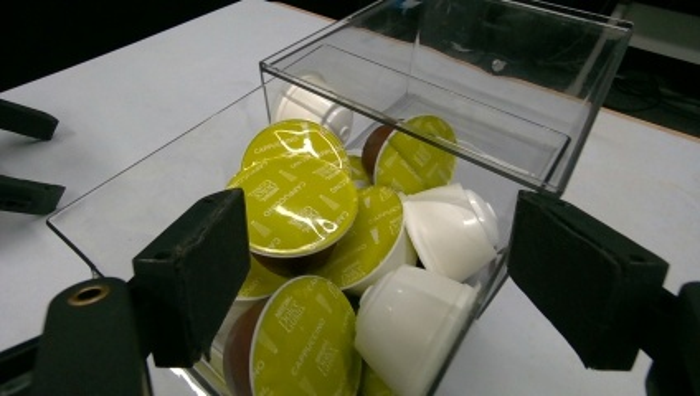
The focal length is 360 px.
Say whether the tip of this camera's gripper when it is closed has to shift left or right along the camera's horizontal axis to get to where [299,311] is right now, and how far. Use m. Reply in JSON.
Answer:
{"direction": "left", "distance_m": 0.026}

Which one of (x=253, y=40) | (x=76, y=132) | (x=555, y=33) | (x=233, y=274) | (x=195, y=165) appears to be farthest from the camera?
(x=253, y=40)

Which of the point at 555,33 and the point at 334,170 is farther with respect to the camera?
the point at 555,33

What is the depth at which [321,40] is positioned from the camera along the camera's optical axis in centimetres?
21.4

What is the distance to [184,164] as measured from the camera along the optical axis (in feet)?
0.555

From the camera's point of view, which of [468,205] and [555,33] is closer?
[468,205]

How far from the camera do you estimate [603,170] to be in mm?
304

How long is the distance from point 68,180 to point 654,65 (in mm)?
2365

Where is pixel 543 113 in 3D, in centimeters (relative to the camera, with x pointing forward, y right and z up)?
(30.1, 16.5, 7.3)

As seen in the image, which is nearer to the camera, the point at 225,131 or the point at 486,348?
the point at 225,131

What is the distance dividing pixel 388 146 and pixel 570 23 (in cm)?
18.2

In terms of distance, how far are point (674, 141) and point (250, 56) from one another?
0.447 metres

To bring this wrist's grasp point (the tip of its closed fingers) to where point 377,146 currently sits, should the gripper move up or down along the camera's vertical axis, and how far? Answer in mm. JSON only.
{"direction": "up", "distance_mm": 35}

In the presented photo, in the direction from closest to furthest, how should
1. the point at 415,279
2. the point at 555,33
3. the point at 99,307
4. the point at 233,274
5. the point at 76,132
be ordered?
the point at 99,307 → the point at 233,274 → the point at 415,279 → the point at 555,33 → the point at 76,132

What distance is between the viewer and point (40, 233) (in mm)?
247

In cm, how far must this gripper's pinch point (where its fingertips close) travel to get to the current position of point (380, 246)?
3.2

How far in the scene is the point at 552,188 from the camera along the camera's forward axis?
13.3 centimetres

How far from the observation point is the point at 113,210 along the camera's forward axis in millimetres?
151

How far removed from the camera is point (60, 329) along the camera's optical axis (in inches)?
2.08

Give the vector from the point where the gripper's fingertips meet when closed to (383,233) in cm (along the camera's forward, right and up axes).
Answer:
(3.3, 0.5, -0.6)

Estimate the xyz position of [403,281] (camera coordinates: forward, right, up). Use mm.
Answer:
(126, 19, -29)

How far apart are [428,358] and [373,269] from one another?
1.52 inches

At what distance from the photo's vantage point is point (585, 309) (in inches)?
2.84

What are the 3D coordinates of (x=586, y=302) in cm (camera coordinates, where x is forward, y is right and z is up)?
(7.2, 4.8, -2.1)

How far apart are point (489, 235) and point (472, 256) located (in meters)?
0.012

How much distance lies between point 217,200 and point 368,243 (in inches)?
2.91

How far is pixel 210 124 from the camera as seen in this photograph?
0.561ft
